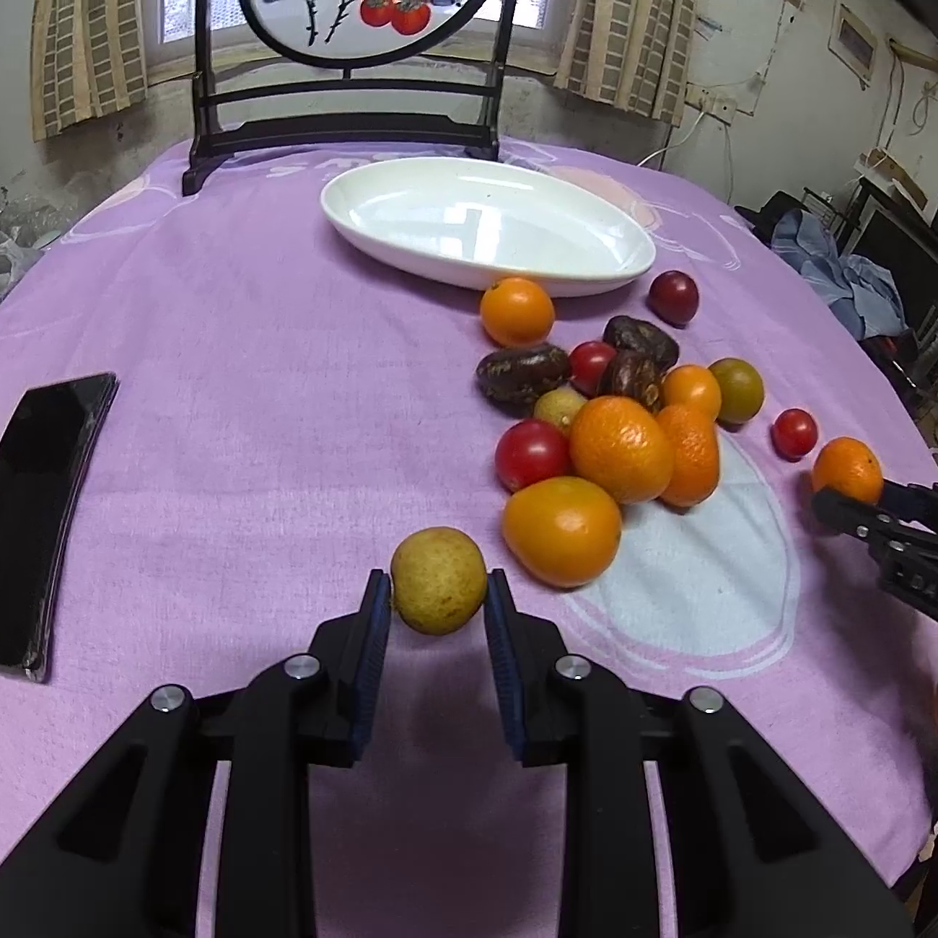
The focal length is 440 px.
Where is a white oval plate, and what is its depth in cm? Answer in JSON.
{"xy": [451, 219], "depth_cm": 31.8}
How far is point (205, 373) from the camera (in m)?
0.195
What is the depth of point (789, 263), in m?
0.800
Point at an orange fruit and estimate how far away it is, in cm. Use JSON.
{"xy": [559, 525], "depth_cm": 13.5}
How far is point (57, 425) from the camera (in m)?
0.160
